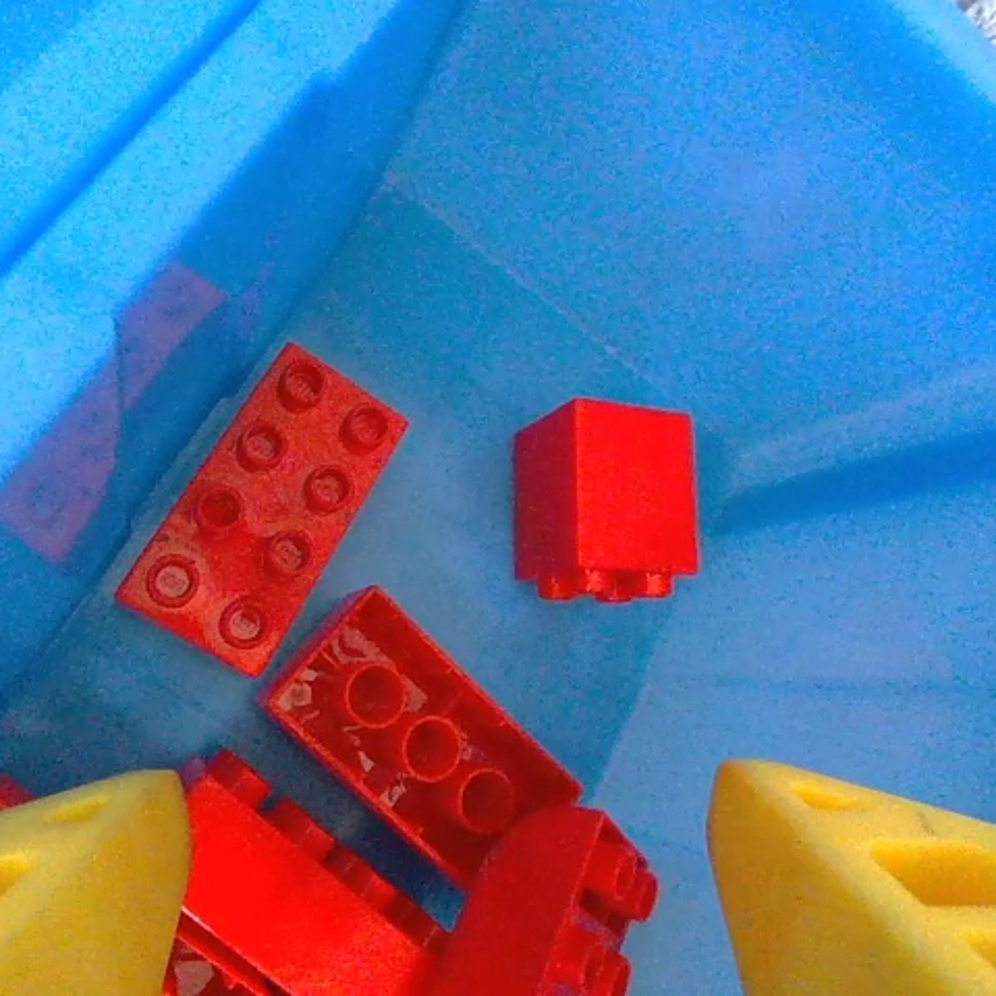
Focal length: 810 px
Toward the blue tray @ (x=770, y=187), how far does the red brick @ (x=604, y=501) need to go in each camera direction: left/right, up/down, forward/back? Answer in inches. Right 1.1 inches; up 2.4 inches; back 1.0 inches
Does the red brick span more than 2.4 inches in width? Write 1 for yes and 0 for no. 0
